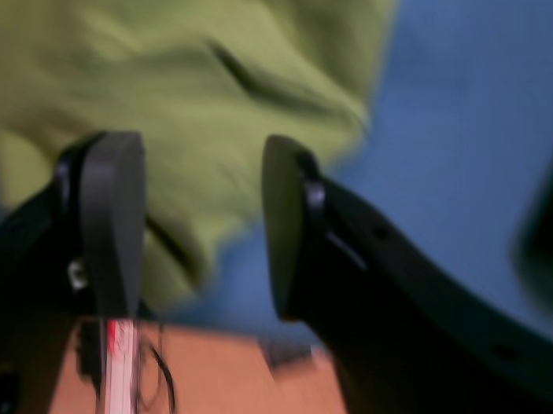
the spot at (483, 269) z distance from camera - 200 millimeters.
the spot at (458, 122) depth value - 202 millimeters.
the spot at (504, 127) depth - 201 millimeters.
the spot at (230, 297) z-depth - 202 millimeters.
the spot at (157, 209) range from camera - 197 millimeters.
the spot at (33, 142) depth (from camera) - 199 millimeters.
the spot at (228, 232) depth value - 201 millimeters.
